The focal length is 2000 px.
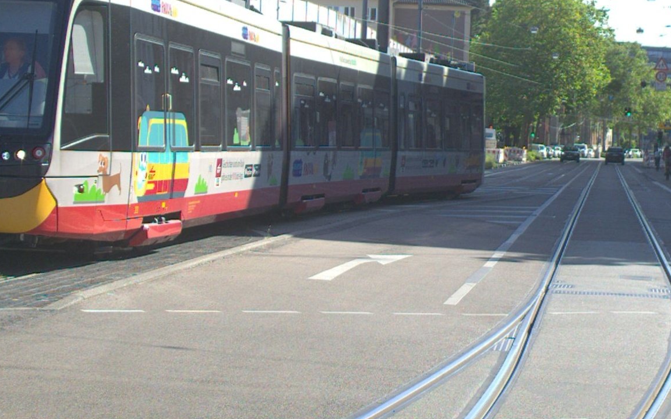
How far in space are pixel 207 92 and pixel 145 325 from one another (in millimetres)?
8820

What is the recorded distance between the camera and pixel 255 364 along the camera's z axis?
46.3ft

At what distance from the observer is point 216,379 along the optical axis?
43.1 feet

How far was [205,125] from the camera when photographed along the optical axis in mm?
24798

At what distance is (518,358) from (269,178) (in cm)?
1447

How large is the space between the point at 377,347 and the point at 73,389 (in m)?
3.54

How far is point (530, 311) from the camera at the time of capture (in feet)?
63.2

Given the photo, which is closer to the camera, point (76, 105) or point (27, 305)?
point (27, 305)

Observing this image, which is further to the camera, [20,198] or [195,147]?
[195,147]

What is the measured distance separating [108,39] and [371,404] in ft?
31.5

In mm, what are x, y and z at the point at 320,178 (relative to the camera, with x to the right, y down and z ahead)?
(-254, -519, 33763)

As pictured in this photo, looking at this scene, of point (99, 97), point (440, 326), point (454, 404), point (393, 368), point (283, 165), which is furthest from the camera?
point (283, 165)

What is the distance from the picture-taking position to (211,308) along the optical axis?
703 inches

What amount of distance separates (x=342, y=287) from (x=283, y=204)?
9711 millimetres

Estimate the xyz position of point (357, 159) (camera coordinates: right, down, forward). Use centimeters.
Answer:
(42, -92, 3707)

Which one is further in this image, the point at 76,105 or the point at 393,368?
the point at 76,105

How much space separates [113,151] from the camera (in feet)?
67.7

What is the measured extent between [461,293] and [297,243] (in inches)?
279

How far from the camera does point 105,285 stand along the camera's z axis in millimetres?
20258

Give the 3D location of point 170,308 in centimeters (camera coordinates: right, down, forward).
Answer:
(-144, 86, 1749)

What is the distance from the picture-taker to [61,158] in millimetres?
19814

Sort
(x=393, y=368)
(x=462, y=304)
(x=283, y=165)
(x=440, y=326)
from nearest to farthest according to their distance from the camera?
1. (x=393, y=368)
2. (x=440, y=326)
3. (x=462, y=304)
4. (x=283, y=165)

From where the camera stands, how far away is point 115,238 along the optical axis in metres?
21.0
